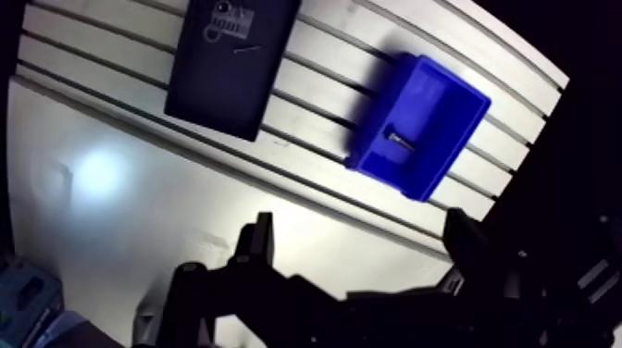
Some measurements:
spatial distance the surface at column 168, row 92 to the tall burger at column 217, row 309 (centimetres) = not in view
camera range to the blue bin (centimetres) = 42.1
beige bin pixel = not visible
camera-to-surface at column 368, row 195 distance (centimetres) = 50.0
